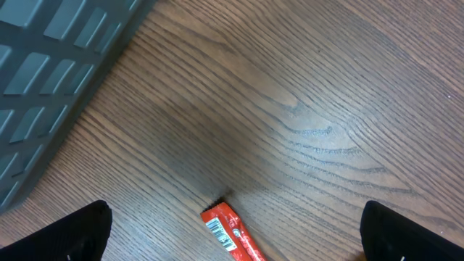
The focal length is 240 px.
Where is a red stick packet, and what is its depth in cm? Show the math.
Position in the image: (221, 220)
Edges: (223, 245), (244, 228)
Apparent size = sqrt((244 - 223)**2 + (245 - 228)**2) = 27 px
Physical size ~ 2.6 cm
Distance = focal length * physical size / apparent size = 240 * 2.6 / 27 = 23.1 cm
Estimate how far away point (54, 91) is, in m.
0.16
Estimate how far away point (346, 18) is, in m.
0.21
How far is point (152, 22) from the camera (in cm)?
21.5
